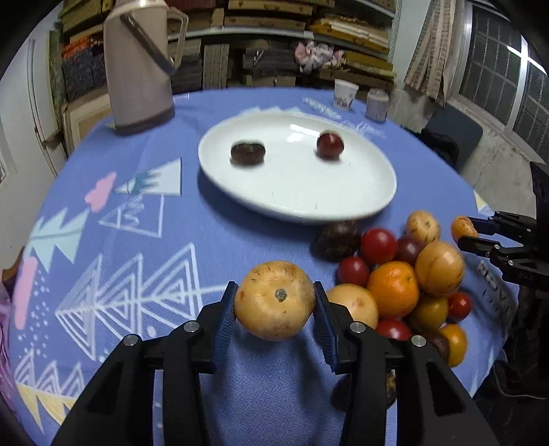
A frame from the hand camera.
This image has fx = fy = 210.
Q1. Estimate the distance from the camera to the point at (x=409, y=182). Answer in a sentence.
A1. The camera sees the point at (x=409, y=182) at a depth of 29.6 cm.

Q2. What depth would a depth sensor at the camera report for the point at (x=191, y=194)? Answer in a sentence.
A2. By my estimate, the point at (x=191, y=194) is 22.9 cm from the camera.

Q3. What's the distance from my viewpoint to the point at (x=309, y=281)? Answer in a sentence.
A3. The range from the camera to the point at (x=309, y=281) is 11.2 cm.

Q4. Measure how far the point at (x=286, y=309) and the point at (x=409, y=182) are from each other. Answer in a sentence.
A4. The point at (x=286, y=309) and the point at (x=409, y=182) sit about 32.2 cm from each other.

Q5. Estimate depth: the point at (x=374, y=287). Answer in a sentence.
A5. From the lens, the point at (x=374, y=287) is about 14.1 cm away.

Q6. What's the camera depth reading for the point at (x=286, y=309)? Answer in a sentence.
A6. From the lens, the point at (x=286, y=309) is about 9.8 cm away.

